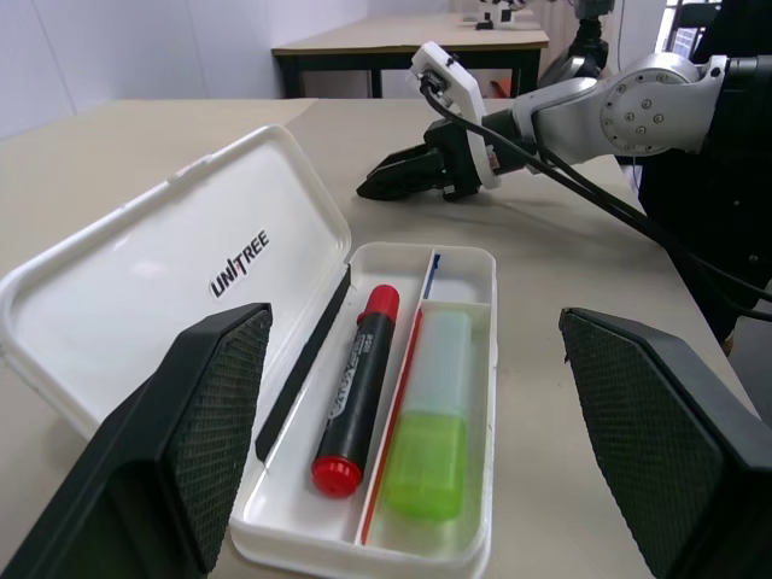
Question: Is the red marker more than 4.1 cm in width? (Y/N)
Answer: N

Question: Distance of the red marker relative to the green-capped highlighter in cm? Answer in a sentence.
Answer: The green-capped highlighter and the red marker sit about 3.9 cm from each other.

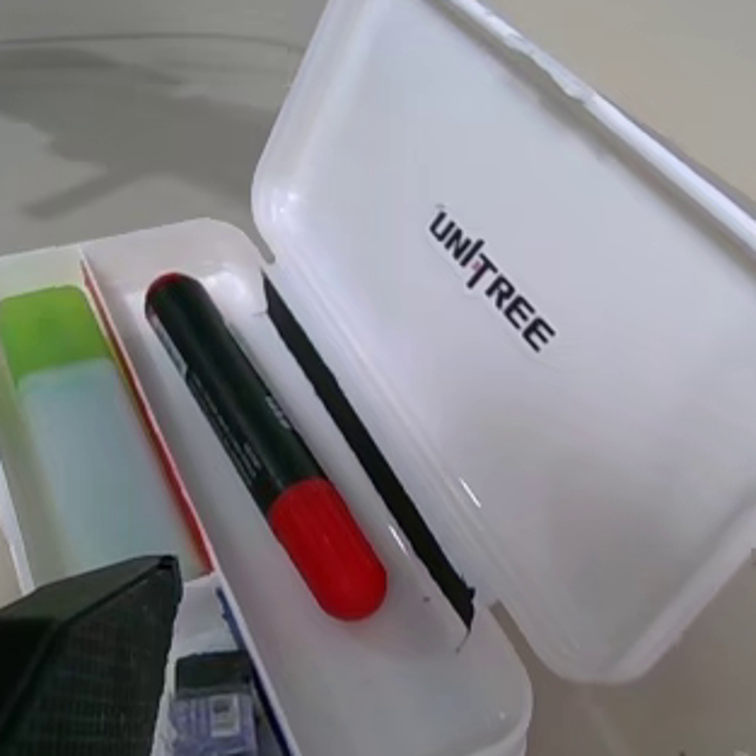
Question: Distance of the green marker at pixel (83,426) relative to the red marker at pixel (262,440) in cm? Answer in a sentence.
Answer: The red marker at pixel (262,440) and the green marker at pixel (83,426) sit about 4.9 cm from each other.

